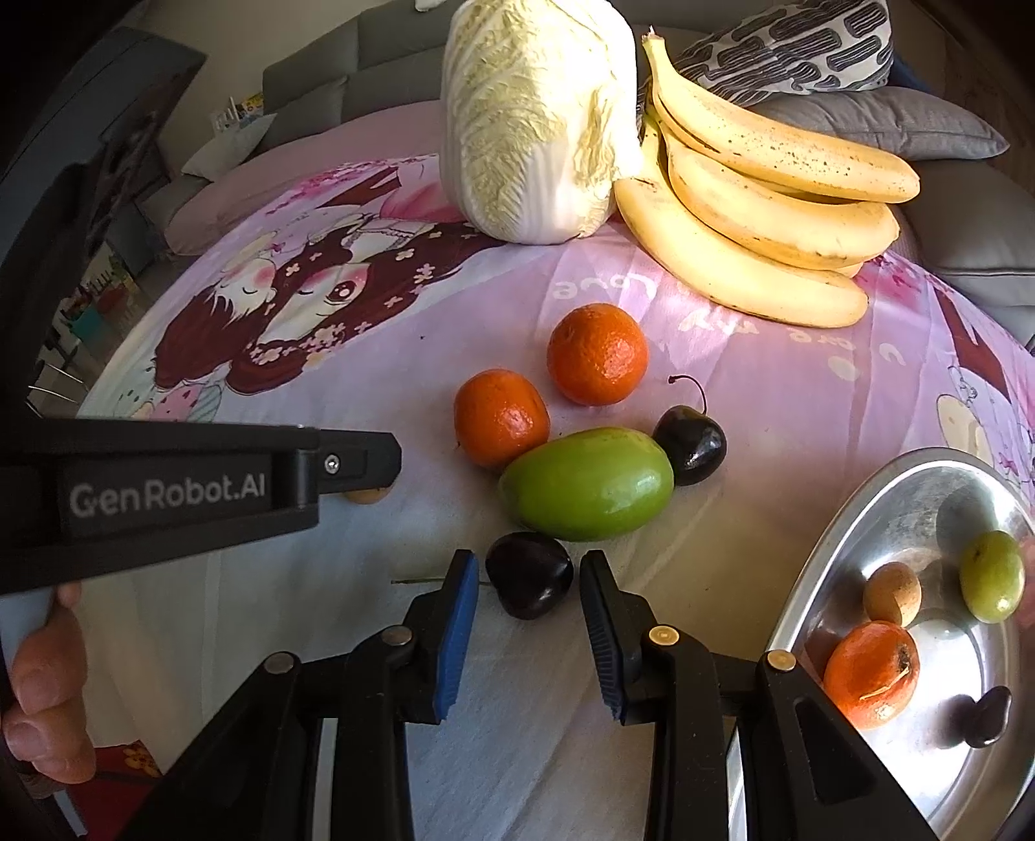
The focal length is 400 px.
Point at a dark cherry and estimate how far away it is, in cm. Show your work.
Pixel: (529, 574)
Endpoints: (511, 533), (550, 610)
Apparent span = √((550 − 511)² + (610 − 533)²) = 86 px
Actual span ≈ 2.7 cm
Depth = focal length × actual span ÷ apparent span = 400 × 2.7 ÷ 86 = 12.6 cm
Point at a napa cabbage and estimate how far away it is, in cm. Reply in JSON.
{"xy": [537, 123], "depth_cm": 13.4}
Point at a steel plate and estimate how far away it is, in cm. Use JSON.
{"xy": [841, 537], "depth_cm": 8.9}
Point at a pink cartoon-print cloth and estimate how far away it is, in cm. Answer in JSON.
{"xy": [389, 363], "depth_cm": 18.5}
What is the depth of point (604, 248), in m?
0.210
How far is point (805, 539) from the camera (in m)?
0.117
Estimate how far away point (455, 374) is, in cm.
17.4
